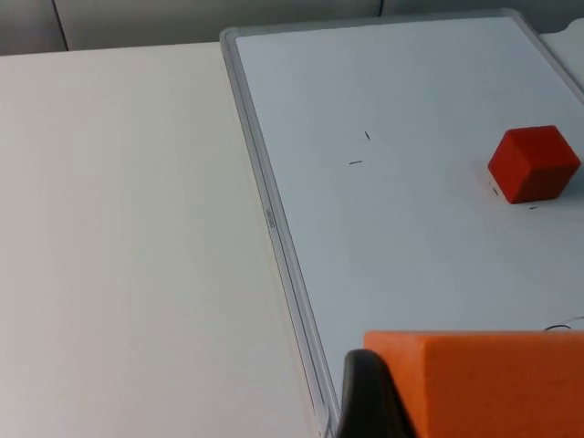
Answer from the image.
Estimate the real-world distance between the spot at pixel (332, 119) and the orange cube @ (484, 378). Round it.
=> Best guess: 51cm.
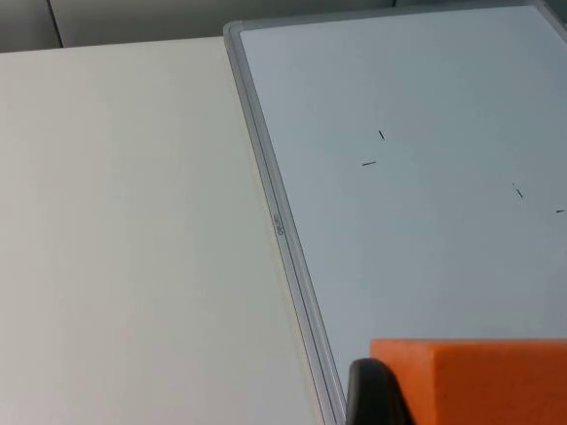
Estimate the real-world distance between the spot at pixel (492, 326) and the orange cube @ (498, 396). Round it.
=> Best guess: 38cm.
